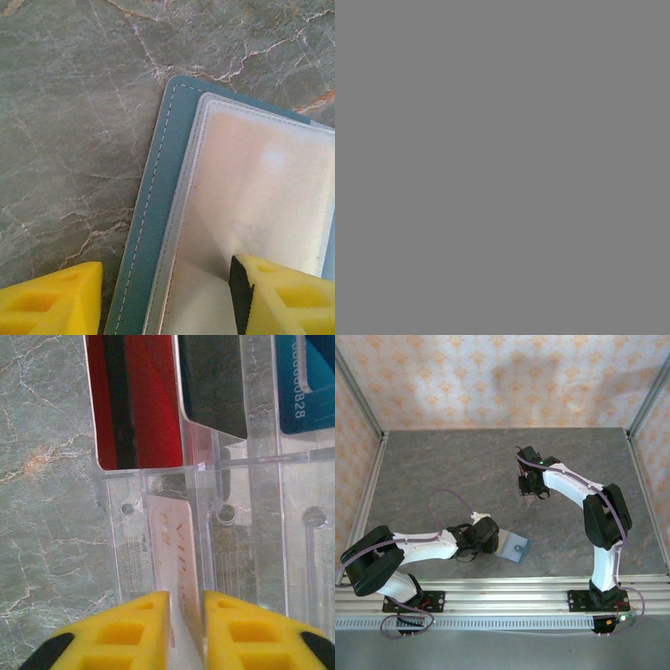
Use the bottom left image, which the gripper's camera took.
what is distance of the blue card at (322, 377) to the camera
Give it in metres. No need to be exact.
0.07 metres.
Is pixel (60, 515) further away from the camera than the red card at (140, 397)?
Yes.
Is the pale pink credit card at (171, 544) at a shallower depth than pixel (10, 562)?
Yes.
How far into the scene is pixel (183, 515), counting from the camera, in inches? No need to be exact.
4 inches.
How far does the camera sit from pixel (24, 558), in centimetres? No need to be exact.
16 centimetres.
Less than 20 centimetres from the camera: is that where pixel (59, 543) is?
Yes.
